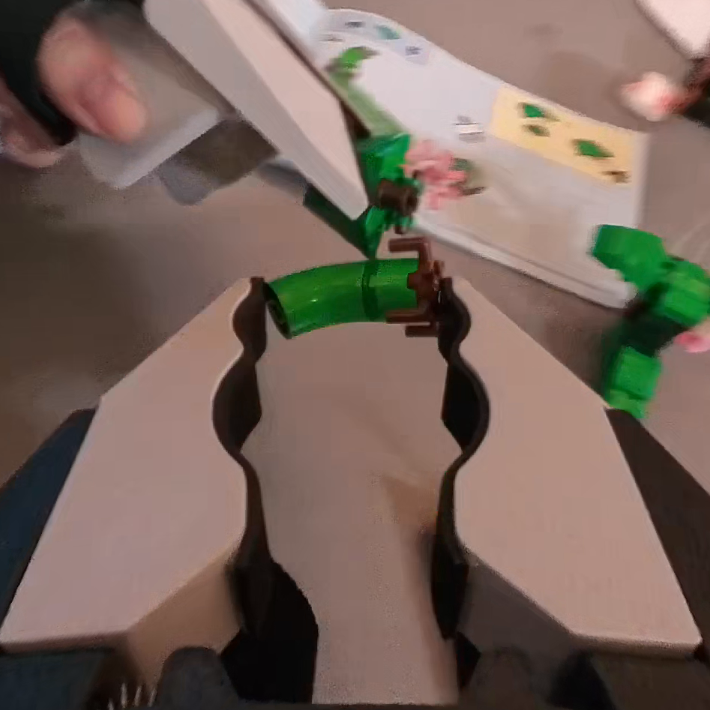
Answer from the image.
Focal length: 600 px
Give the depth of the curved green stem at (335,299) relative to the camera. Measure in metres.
Roughly 0.143 m
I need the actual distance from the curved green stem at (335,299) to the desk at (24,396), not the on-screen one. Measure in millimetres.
Roughly 129 mm
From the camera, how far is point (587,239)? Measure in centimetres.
Roughly 29.4 cm
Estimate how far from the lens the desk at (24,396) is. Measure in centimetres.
Roughly 20.7 cm
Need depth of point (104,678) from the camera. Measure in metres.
Roughly 0.061 m
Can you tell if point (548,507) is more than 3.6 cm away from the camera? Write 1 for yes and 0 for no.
1
